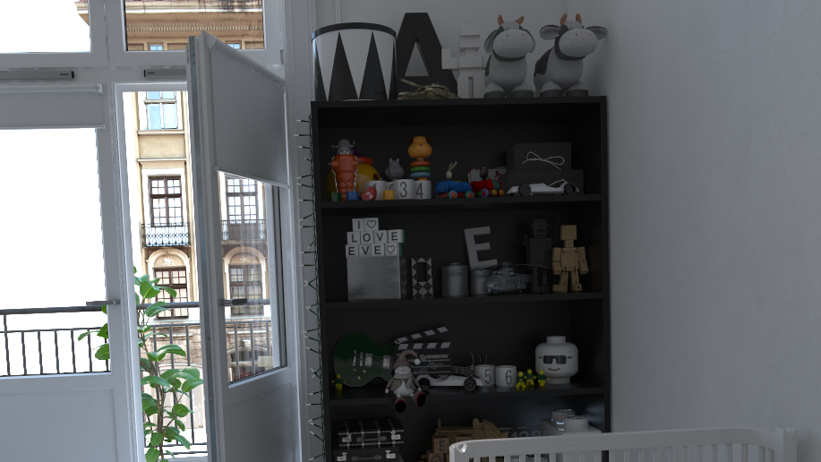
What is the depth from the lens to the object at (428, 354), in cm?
273.2
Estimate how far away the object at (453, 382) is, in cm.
259.5
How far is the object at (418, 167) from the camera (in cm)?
253.9
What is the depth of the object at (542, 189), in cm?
252.8
